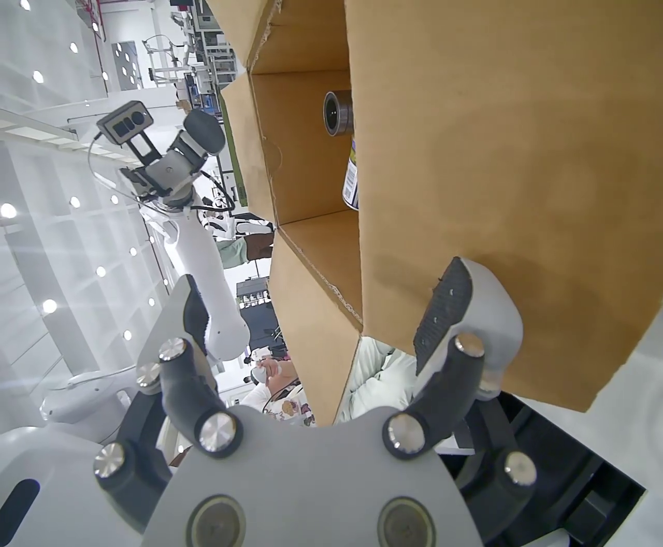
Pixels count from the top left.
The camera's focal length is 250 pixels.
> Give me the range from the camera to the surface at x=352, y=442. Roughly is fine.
Its depth is about 2 inches.
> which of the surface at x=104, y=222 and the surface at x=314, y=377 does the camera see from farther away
The surface at x=104, y=222 sits farther back.
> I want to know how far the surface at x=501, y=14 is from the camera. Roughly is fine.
Around 3 inches.
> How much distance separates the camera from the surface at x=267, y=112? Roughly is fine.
It's about 14 inches away.
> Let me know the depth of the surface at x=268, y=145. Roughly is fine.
Somewhere near 15 inches.
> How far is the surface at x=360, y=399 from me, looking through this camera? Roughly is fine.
Roughly 34 inches.
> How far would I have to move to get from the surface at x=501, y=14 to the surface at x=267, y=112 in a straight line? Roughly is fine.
14 inches or so.
